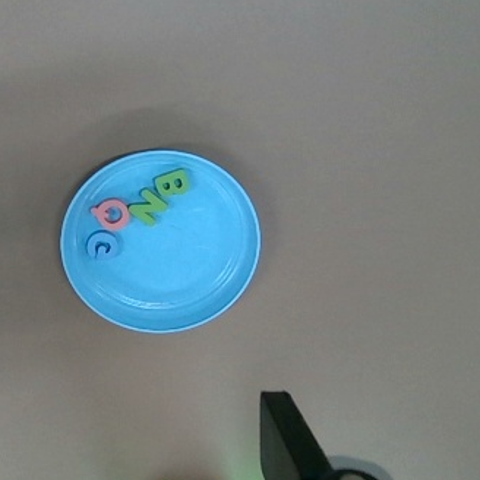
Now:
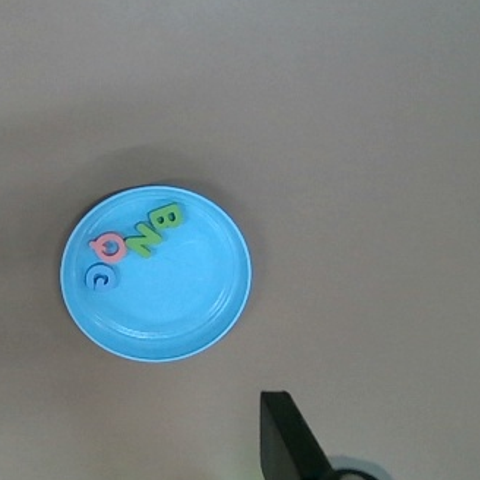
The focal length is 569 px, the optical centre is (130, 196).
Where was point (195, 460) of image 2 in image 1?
[196, 429]
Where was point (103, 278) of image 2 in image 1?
[105, 246]
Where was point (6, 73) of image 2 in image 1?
[3, 27]
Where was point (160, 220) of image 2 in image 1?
[166, 186]
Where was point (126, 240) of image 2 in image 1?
[130, 207]
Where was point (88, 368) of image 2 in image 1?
[88, 337]
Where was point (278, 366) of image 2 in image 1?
[284, 338]
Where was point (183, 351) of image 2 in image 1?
[187, 322]
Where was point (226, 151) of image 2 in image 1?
[237, 114]
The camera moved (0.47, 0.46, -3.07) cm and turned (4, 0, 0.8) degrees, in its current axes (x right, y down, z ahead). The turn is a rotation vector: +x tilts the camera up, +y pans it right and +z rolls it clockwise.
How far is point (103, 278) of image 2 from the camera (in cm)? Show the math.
In image 1: (105, 246)
Lens distortion: small
With the camera's turn undone = (105, 246) rotated by (-4, 0, -0.8) degrees = (106, 287)
Shift in y = 287 - 278 = 9 px, too small to triangulate
Estimated depth ~ 60.5 cm
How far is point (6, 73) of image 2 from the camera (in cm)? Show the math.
In image 1: (3, 27)
Lens distortion: small
With the camera's turn undone = (3, 27) rotated by (-4, 0, -0.8) degrees = (3, 71)
Shift in x = 3 - 6 = -3 px, too small to triangulate
Estimated depth ~ 55.7 cm
